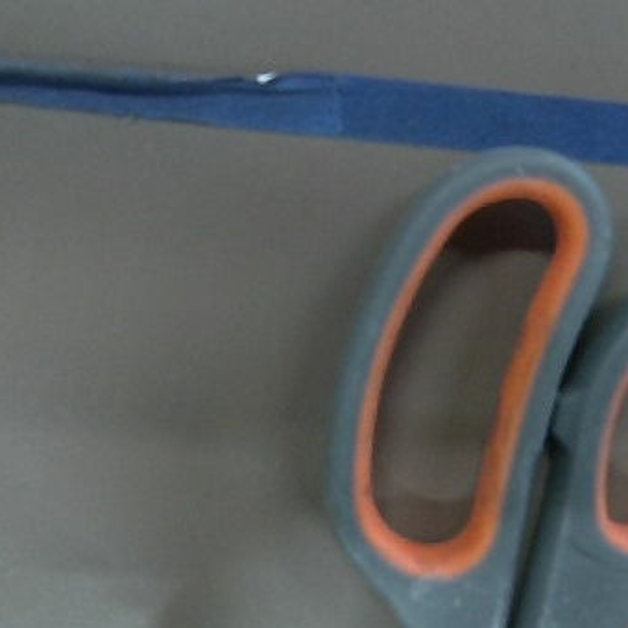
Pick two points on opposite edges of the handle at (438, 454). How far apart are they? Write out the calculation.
Actual span: about 3.3 cm
Opposite edges: (333, 427), (531, 478)
Span in pixels = sqrt((531 - 333)^2 + (478 - 427)^2) = 204 px
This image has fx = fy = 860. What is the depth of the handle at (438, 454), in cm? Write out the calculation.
Distance = focal length * actual span / span in pixels = 860 * 3.3 / 204 = 13.9 cm
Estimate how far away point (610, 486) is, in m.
0.149
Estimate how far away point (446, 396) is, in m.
0.144
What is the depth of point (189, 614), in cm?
14.5
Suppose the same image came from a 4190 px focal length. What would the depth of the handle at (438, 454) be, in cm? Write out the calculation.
Distance = focal length * actual span / span in pixels = 4190 * 3.3 / 204 = 67.8 cm
